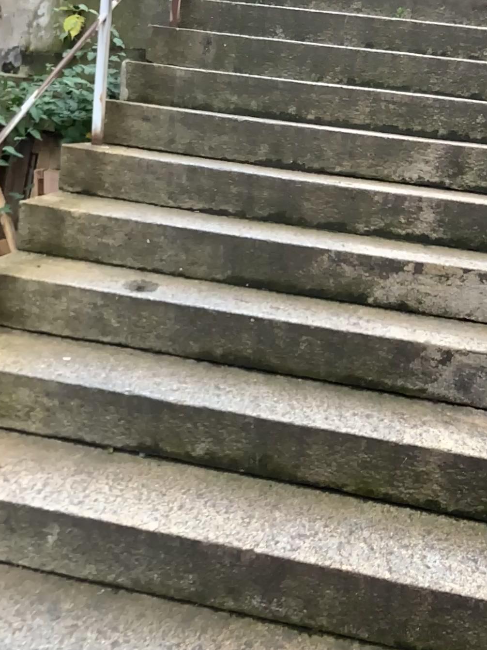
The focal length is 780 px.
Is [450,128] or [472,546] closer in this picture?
[472,546]

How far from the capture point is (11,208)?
2642 mm

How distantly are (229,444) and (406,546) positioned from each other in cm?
50

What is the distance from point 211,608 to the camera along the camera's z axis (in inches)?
67.6

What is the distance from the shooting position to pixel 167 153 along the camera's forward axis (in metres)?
3.02

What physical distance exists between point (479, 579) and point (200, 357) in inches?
38.1

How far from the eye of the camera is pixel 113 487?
1.84m

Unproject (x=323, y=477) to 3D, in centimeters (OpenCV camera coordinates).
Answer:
(20, 38, 193)

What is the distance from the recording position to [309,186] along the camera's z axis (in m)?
2.76

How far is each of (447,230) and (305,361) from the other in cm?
82

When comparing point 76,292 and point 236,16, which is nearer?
point 76,292

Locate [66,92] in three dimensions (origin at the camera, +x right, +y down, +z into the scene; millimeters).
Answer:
(-857, -1122, 3748)

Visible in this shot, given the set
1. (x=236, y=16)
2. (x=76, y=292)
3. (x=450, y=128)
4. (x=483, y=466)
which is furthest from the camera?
(x=236, y=16)

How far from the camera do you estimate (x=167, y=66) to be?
11.1 ft

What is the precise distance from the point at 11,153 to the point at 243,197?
1660 mm

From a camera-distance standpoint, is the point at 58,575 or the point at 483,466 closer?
the point at 58,575

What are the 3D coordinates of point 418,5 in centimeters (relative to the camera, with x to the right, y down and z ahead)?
(87, -160, 391)

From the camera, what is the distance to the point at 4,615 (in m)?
1.61

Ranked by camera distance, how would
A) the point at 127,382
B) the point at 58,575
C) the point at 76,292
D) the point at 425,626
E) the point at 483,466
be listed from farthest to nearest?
the point at 76,292 > the point at 127,382 > the point at 483,466 > the point at 58,575 > the point at 425,626

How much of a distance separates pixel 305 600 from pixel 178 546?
30 centimetres

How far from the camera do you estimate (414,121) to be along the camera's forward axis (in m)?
3.16

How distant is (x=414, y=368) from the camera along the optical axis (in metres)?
2.16

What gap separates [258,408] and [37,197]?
1186 mm
